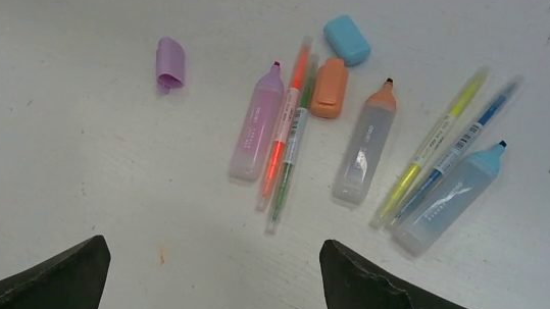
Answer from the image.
left or right from the jaws to the orange eraser-like block at pixel (326,106): Right
Euclidean distance to the thin orange pen from fingertips: 19.3 centimeters
fingertip-to-light blue block at pixel (344,36) lateral offset: Right 9.6 centimeters
the light blue block at pixel (344,36) ahead of fingertips along the gripper's pointing direction: 22.2 centimeters
